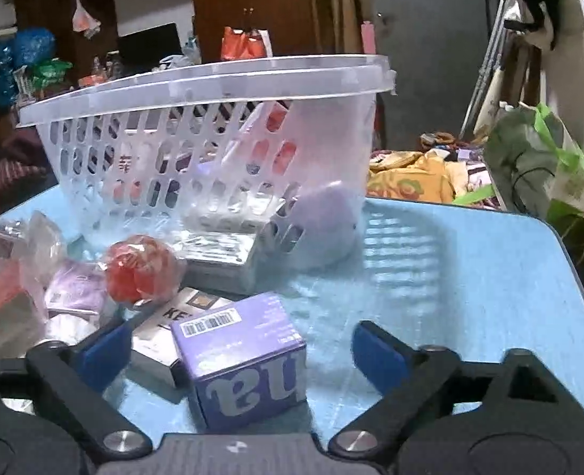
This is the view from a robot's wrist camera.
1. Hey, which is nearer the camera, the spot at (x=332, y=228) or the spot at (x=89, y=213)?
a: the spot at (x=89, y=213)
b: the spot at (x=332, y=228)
b
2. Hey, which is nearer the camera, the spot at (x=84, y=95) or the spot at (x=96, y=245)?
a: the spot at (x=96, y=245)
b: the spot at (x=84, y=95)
b
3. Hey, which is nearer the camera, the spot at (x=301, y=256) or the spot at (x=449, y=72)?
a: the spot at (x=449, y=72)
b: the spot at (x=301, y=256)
b
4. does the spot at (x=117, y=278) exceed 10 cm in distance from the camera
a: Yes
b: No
a
